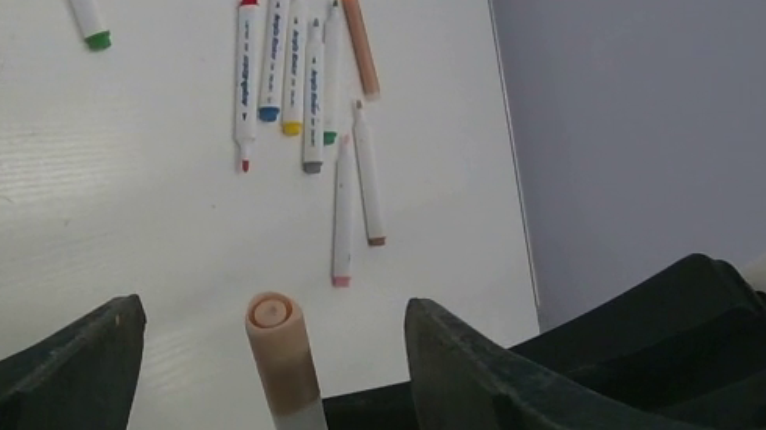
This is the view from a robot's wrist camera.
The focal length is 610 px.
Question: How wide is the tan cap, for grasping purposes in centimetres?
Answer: 1.2

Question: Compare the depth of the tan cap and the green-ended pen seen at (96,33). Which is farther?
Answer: green-ended pen

